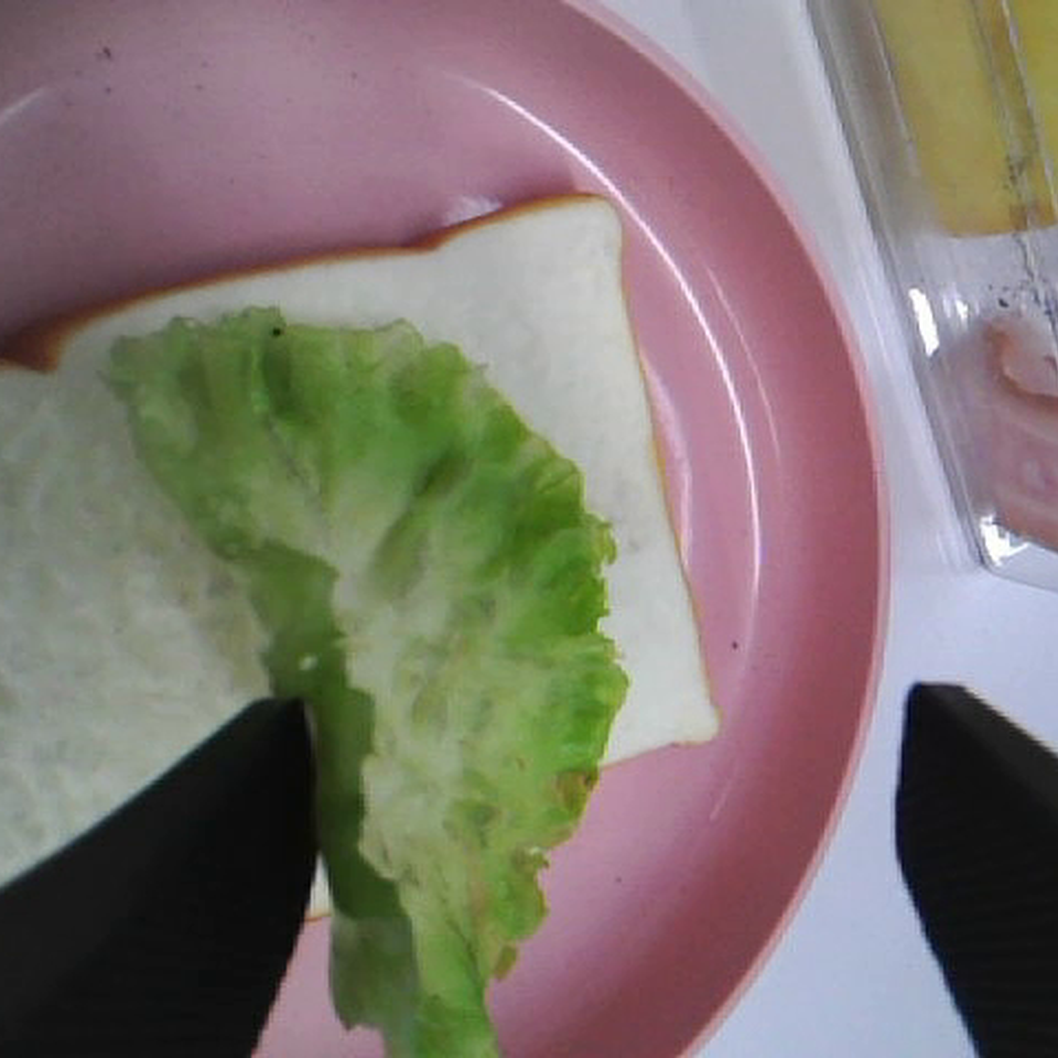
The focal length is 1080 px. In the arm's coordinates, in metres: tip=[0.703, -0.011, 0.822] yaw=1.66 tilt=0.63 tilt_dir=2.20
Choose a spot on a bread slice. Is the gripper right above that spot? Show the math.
Bread slice: pixel (82, 638)
Where the gripper would land: (379, 655)
Offset right in the image: about -0.044 m
Offset up in the image: about 0.007 m
Image right, in the arm's axes = (cos(yaw), sin(yaw)) = (cos(1.66), sin(1.66)) = (-0.089, 0.996)
Image up, in the arm's axes = (-sin(yaw), cos(yaw)) = (-0.996, -0.089)
Move = offset right * image right + offset up * image up = -0.044 * (-0.089, 0.996) + 0.007 * (-0.996, -0.089) = (-0.003, -0.044) m
New position = tip + move = (0.703, -0.011) + (-0.003, -0.044) = (0.700, -0.055) m
Distance to move = sqrt((-0.003)^2 + (-0.044)^2) = 0.044 m
Lined up (within 0.02 m)? 0.044 >= 0.02, so no
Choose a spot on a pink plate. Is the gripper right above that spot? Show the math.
Pink plate: pixel (102, 148)
Where the gripper would land: (379, 655)
Offset right in the image: about -0.037 m
Offset up in the image: about 0.078 m
Image right, in the arm's axes = (cos(yaw), sin(yaw)) = (cos(1.66), sin(1.66)) = (-0.089, 0.996)
Image up, in the arm's axes = (-sin(yaw), cos(yaw)) = (-0.996, -0.089)
Move = offset right * image right + offset up * image up = -0.037 * (-0.089, 0.996) + 0.078 * (-0.996, -0.089) = (-0.074, -0.044) m
New position = tip + move = (0.703, -0.011) + (-0.074, -0.044) = (0.629, -0.055) m
Distance to move = sqrt((-0.074)^2 + (-0.044)^2) = 0.086 m
Lined up (within 0.02 m)? 0.086 >= 0.02, so no
